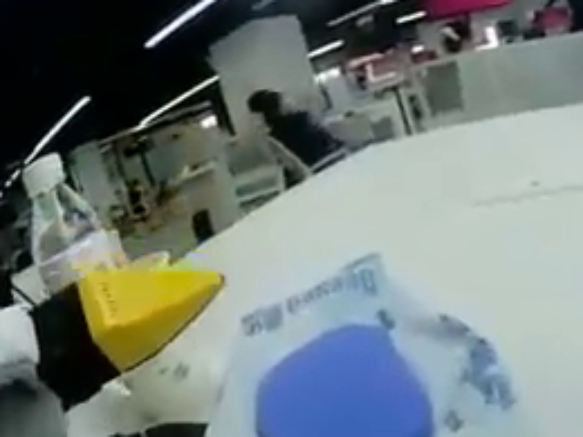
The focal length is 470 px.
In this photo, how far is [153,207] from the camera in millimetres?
5057

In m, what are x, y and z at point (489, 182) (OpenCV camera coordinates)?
(0.210, -0.042, 0.480)

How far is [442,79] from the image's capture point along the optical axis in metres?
2.350

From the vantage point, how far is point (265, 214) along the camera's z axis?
30.83 inches

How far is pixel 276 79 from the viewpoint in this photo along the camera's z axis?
198.42 inches

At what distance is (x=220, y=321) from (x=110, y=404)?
11.8cm

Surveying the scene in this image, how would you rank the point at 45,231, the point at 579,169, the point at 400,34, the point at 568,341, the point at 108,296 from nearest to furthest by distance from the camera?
1. the point at 108,296
2. the point at 568,341
3. the point at 45,231
4. the point at 579,169
5. the point at 400,34

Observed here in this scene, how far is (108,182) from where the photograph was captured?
17.072 feet

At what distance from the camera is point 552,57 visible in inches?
42.04

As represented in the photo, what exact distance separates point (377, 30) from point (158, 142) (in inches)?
107.37

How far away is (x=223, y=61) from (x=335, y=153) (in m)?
2.501

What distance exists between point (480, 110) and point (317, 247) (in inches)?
36.19

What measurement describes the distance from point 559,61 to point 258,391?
3.934 feet

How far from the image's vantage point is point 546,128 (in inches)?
26.37

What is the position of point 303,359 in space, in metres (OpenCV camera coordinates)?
(0.004, 0.070, 0.233)

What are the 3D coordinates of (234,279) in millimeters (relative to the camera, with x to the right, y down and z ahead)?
(-62, 61, 502)

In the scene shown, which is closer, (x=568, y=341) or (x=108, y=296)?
(x=108, y=296)

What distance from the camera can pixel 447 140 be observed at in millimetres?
859

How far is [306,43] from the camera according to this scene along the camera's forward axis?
5021mm

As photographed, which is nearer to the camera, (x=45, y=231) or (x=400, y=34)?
(x=45, y=231)

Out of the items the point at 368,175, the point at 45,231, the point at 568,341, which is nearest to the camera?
the point at 568,341

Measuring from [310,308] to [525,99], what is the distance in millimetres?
1098
